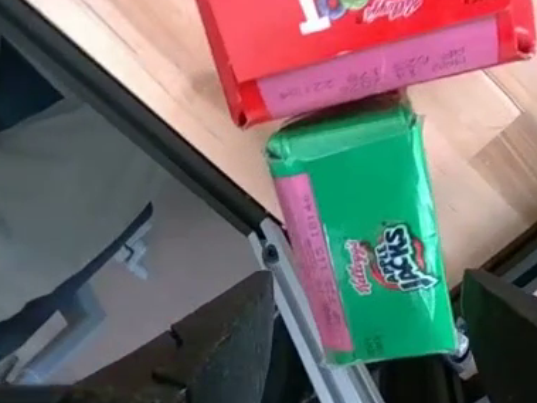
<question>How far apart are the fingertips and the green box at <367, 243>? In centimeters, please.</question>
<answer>The distance separating the green box at <367, 243> from the fingertips is 2.1 cm.</answer>
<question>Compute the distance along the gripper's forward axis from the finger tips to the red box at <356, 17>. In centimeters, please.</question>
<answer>For the fingertips to be even with the red box at <356, 17>, the arm must advance 1.1 cm.</answer>
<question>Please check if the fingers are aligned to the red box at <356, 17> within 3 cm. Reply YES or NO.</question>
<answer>NO</answer>
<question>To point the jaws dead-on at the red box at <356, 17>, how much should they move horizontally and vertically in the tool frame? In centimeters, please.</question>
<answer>Aligning the claw with the red box at <356, 17> in gripper coordinates takes 0.5 cm to the left and 6.0 cm up.</answer>
